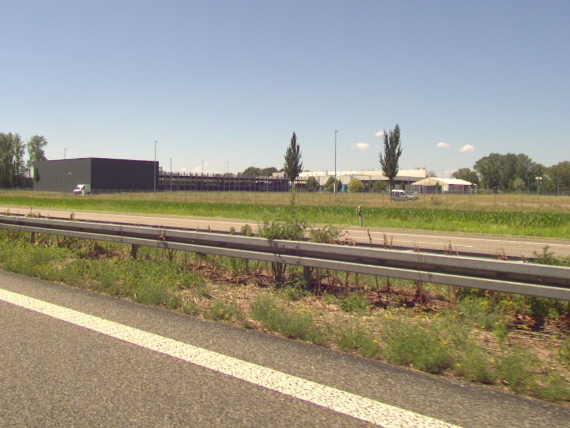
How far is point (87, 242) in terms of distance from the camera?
12.5 meters

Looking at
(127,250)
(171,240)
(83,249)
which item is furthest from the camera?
(127,250)

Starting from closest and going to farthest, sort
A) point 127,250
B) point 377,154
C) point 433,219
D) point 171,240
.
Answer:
1. point 171,240
2. point 127,250
3. point 433,219
4. point 377,154

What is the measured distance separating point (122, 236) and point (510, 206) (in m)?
54.9

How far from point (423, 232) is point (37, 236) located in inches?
632

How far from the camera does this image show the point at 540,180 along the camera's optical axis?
59.3m

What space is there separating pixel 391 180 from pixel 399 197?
33.3 feet

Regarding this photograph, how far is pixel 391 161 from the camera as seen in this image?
6662cm

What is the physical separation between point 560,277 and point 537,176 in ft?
195

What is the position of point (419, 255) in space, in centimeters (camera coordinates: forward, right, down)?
(607, 144, 42)

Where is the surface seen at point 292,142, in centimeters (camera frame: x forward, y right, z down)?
(7586, 95, -984)

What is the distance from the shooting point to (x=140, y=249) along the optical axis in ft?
36.6

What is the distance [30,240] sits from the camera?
13.0m

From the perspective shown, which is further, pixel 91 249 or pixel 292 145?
pixel 292 145

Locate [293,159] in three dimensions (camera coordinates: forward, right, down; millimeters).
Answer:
(75721, 1004, -7534)

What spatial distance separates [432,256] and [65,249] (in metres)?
7.78

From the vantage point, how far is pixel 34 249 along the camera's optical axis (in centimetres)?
1144

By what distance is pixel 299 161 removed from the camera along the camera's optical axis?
2982 inches

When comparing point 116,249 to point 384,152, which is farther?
point 384,152

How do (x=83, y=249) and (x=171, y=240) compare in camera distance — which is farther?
(x=83, y=249)

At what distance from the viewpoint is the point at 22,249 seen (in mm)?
10987

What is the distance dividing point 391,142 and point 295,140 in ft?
48.5

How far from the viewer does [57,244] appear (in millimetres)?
11439
